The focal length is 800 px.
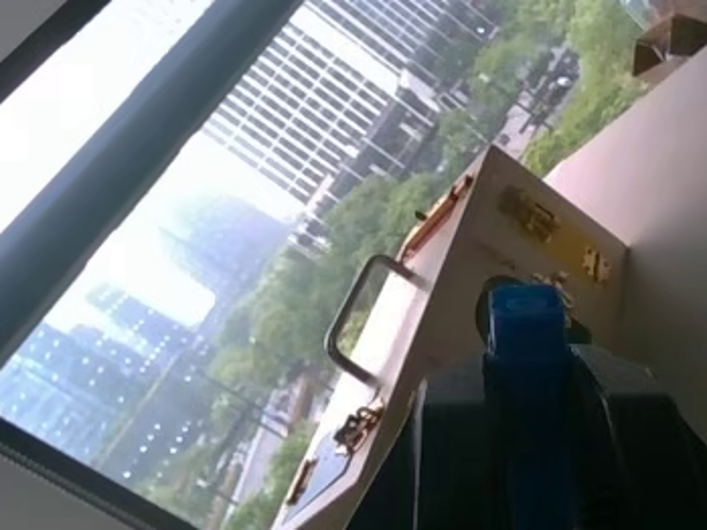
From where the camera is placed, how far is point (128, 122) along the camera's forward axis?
1410 millimetres

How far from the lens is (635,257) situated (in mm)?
526

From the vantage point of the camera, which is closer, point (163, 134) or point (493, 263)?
point (493, 263)

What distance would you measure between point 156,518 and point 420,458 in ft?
3.67

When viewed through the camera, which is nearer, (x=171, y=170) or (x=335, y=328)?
(x=335, y=328)

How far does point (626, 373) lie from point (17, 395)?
4.359ft

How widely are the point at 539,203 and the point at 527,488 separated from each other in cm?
46.6

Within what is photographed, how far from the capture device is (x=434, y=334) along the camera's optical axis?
0.43 m

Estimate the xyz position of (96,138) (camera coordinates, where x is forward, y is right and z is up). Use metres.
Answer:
(1.371, -0.417, 0.207)

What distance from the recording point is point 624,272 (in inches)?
20.92

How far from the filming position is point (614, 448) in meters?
0.07

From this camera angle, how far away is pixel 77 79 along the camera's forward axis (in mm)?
1369

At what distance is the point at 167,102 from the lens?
58.04 inches

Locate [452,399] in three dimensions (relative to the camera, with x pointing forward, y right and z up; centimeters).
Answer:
(8.1, 1.0, -1.4)

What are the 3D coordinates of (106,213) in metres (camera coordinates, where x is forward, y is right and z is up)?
(1.383, -0.405, 0.085)

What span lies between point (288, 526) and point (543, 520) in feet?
1.38

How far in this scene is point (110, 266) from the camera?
1403 millimetres

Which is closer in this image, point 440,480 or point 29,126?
point 440,480

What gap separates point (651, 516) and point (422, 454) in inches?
0.81

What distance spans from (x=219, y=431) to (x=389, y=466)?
1383 mm

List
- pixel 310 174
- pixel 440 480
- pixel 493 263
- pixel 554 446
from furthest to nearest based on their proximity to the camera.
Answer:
pixel 310 174
pixel 493 263
pixel 554 446
pixel 440 480

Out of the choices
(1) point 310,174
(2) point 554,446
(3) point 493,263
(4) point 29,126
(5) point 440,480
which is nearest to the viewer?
(5) point 440,480

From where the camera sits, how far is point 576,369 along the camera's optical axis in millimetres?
91
